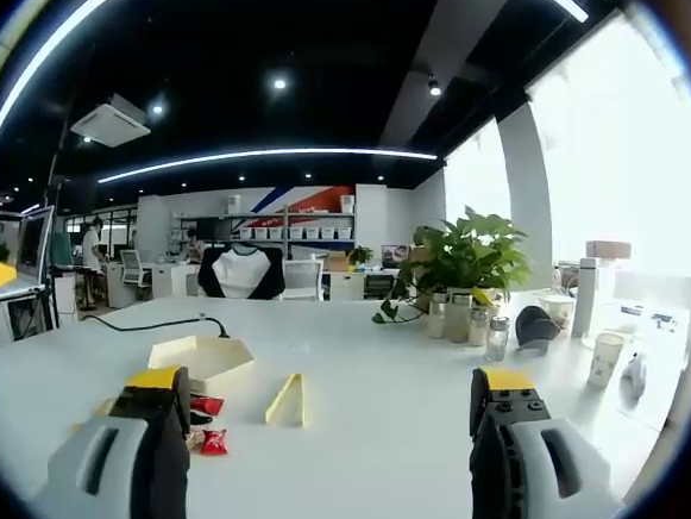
Of pixel (447, 175) and pixel (372, 375), the camera is farther from pixel (447, 175).
Between the white table seen at (369, 414) and pixel (170, 298), the one closer to the camera is the white table seen at (369, 414).
The camera is separated from pixel (472, 145) by 2.96 m.
From the viewpoint of this photo, pixel (339, 48) is 1.79 m away.
Between pixel (375, 55) and pixel (516, 225), the more distant from the lens is pixel (516, 225).
The real-world distance between the white table seen at (369, 414) and pixel (516, 225) is approximately 2.68 m.
